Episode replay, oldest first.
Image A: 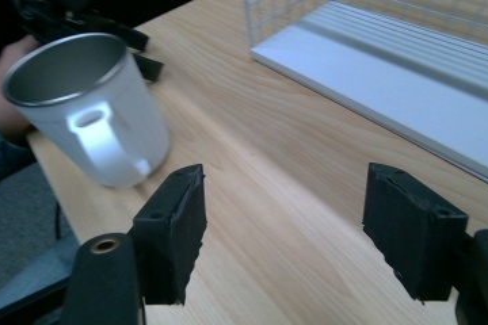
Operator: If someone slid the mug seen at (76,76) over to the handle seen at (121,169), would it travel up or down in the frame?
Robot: down
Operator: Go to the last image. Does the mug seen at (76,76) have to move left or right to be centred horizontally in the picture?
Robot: right
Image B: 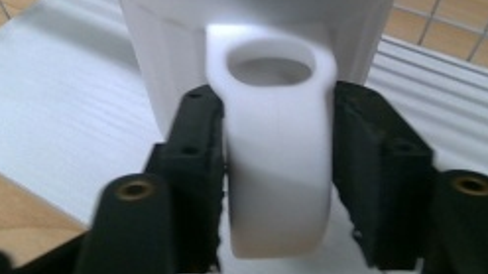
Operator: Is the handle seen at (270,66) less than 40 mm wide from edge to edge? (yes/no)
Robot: Yes
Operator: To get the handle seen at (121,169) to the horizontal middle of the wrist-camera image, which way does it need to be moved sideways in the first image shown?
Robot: right
